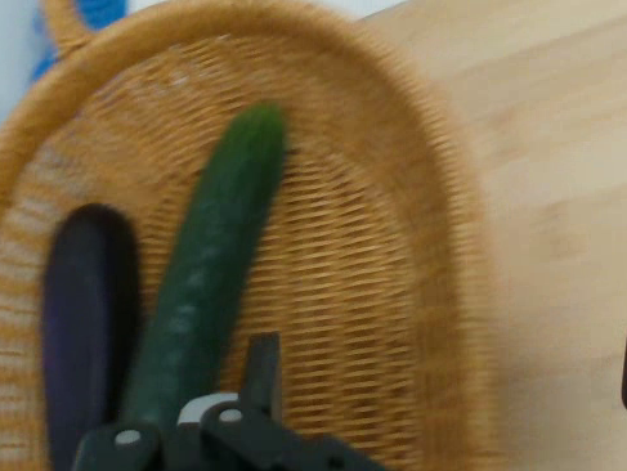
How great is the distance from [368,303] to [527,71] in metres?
0.128

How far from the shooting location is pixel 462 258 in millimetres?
277

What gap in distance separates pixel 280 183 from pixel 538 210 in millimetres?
123

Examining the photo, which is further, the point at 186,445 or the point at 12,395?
the point at 12,395

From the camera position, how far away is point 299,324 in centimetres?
37.1

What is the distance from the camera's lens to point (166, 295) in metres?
0.354

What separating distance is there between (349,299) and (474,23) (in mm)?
144

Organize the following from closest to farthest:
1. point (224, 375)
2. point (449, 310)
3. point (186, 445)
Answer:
1. point (186, 445)
2. point (449, 310)
3. point (224, 375)

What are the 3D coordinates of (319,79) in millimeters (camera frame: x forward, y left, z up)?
(362, -3, 72)

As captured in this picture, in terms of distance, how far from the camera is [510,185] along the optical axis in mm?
351

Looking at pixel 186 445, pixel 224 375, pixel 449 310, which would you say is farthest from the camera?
pixel 224 375

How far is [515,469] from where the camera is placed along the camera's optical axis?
1.067 feet

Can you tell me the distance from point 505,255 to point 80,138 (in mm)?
226

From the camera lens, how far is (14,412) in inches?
15.69

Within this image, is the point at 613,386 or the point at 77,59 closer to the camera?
the point at 613,386

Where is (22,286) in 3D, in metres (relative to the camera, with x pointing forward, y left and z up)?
(0.414, 0.153, -0.027)

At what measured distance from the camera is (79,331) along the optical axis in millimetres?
382

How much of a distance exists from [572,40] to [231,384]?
22.5cm

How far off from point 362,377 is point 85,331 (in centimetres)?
13.7

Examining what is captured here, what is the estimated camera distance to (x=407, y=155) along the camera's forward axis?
332 millimetres

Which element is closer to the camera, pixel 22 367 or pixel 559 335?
pixel 559 335

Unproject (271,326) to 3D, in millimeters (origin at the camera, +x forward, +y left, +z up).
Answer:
(376, 21, -44)

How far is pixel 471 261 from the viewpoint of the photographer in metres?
0.276
